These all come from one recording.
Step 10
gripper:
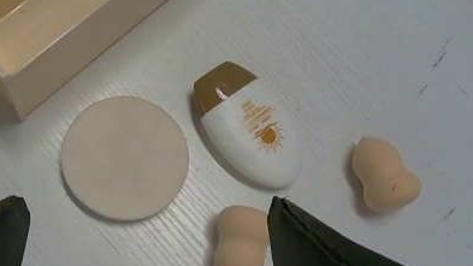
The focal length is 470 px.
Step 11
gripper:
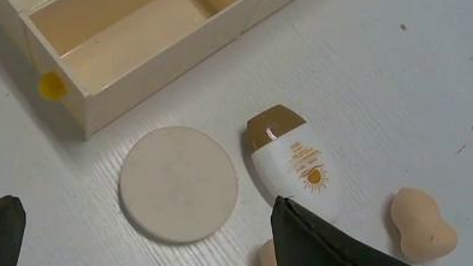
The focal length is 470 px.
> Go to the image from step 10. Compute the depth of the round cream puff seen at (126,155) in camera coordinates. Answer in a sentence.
The photo places the round cream puff seen at (126,155) at a depth of 12.8 inches.
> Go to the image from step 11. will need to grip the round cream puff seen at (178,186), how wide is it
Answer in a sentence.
Side to side, the width of the round cream puff seen at (178,186) is about 3.5 inches.
